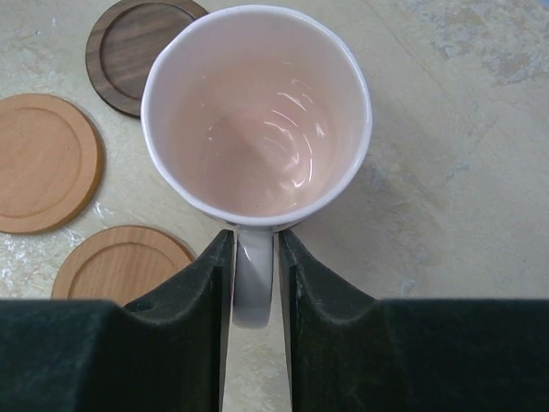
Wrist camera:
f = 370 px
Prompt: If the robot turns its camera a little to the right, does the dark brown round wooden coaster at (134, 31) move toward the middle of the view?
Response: no

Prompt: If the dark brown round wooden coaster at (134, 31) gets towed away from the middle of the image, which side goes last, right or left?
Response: right

